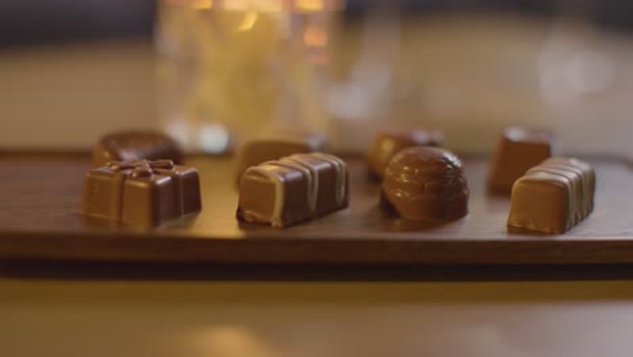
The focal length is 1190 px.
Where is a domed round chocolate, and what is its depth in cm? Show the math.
Position in the image: (426, 184)
Endpoints: (386, 169), (467, 199)
Size in the image = sqrt((467 - 386)**2 + (199 - 169)**2) = 86 px
True size ~ 2.5 cm
Distance = focal length * true size / size in the image = 1190 * 2.5 / 86 = 34.6 cm
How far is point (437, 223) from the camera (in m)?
0.335
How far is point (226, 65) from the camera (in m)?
0.454
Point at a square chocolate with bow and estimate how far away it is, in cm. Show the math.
Position in the image: (141, 192)
Endpoints: (84, 194), (199, 189)
Size in the image = sqrt((199 - 84)**2 + (194 - 189)**2) = 115 px
True size ~ 3.1 cm
Distance = focal length * true size / size in the image = 1190 * 3.1 / 115 = 32.1 cm
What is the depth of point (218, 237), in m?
0.315
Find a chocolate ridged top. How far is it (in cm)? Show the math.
Position in the image: (135, 148)
Endpoints: (94, 149), (177, 145)
Size in the image = sqrt((177 - 94)**2 + (149 - 145)**2) = 83 px
True size ~ 2.6 cm
Distance = focal length * true size / size in the image = 1190 * 2.6 / 83 = 37.3 cm
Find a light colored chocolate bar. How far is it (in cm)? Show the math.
Position in the image: (292, 189)
Endpoints: (238, 203), (346, 177)
Size in the image = sqrt((346 - 238)**2 + (203 - 177)**2) = 111 px
True size ~ 3.1 cm
Distance = focal length * true size / size in the image = 1190 * 3.1 / 111 = 33.2 cm
